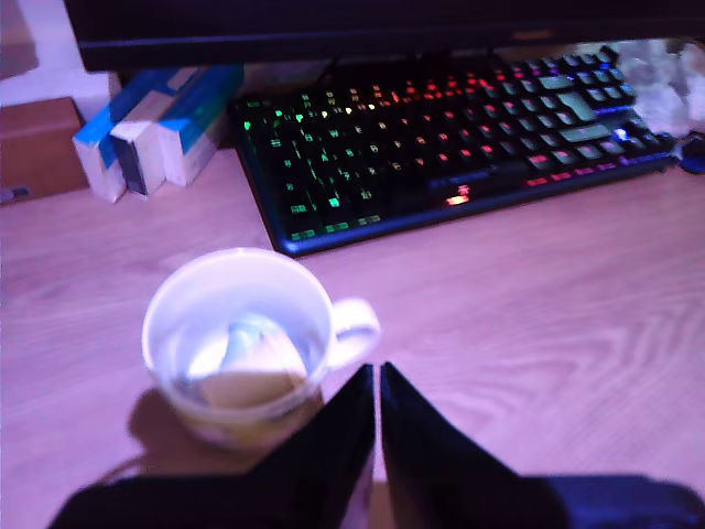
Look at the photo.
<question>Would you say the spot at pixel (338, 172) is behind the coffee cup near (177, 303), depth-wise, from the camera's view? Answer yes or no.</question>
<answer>Yes</answer>
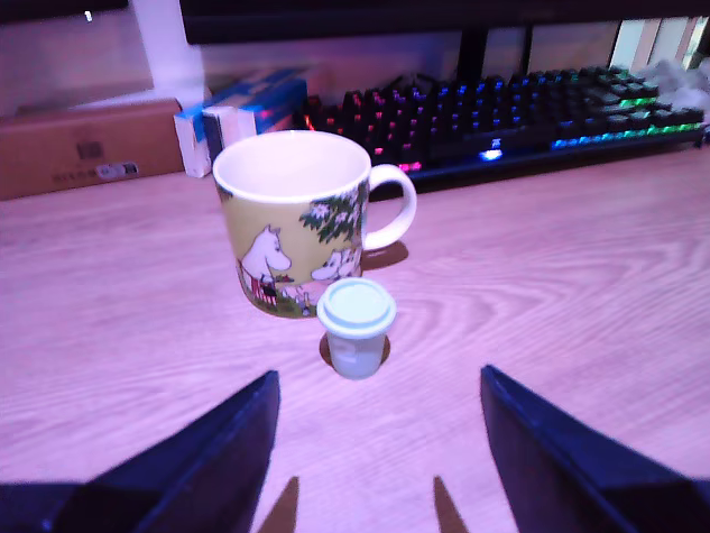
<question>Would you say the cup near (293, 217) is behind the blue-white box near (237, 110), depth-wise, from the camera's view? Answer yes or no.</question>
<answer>No</answer>
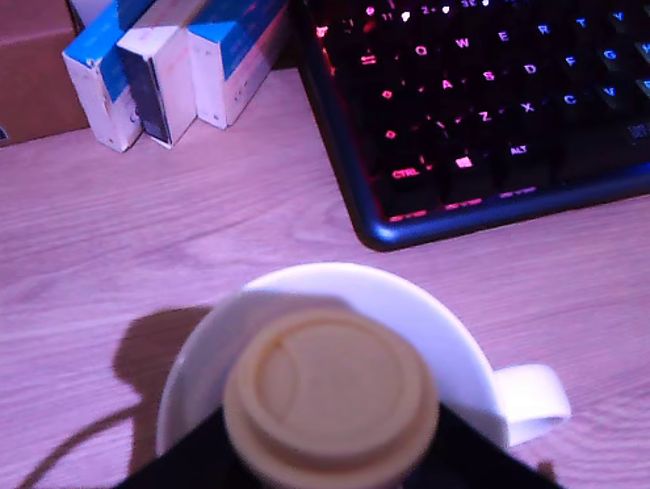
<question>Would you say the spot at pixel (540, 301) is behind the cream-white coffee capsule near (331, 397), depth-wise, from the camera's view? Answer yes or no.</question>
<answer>Yes</answer>
